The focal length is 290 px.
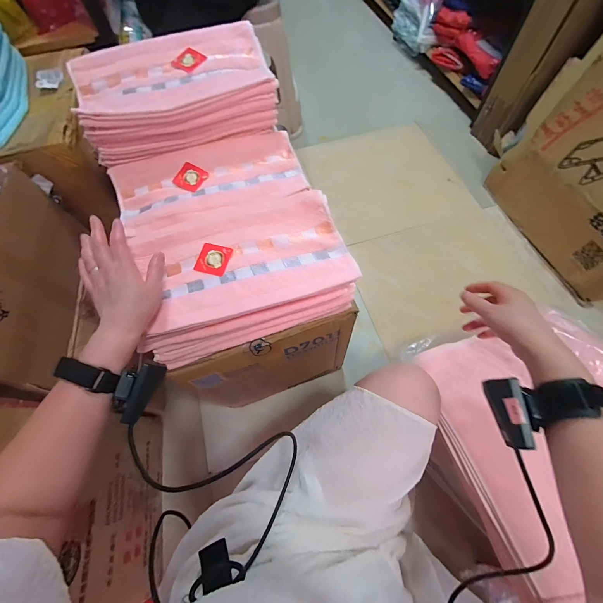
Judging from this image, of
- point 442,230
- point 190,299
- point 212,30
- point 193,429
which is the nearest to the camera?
point 190,299

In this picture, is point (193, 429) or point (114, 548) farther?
point (193, 429)

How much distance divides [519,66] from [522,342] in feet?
4.28

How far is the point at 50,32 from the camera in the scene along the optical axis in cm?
80.1

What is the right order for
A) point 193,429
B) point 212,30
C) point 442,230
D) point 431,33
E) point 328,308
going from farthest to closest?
1. point 431,33
2. point 442,230
3. point 193,429
4. point 212,30
5. point 328,308

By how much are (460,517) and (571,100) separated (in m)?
1.24

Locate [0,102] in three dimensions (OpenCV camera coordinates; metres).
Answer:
(-0.626, -0.413, 0.607)

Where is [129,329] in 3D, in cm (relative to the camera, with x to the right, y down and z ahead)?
(-20.7, 3.4, 35.1)

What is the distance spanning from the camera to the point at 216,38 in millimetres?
546

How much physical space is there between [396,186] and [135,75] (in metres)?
1.00

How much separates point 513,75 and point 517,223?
55.8 cm

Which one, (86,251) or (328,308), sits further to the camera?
(328,308)

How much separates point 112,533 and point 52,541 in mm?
394

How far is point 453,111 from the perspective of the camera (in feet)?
4.83

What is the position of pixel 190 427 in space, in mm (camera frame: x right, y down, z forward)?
(-329, 373, 863)

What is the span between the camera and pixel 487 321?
0.37m

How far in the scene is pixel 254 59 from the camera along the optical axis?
0.55m

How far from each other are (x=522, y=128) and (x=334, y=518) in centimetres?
138.6

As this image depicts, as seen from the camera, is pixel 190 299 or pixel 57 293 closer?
pixel 190 299

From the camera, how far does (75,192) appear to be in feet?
2.06

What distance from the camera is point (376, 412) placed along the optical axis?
392 millimetres

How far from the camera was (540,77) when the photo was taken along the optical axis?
1032 mm

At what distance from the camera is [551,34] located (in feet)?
3.14
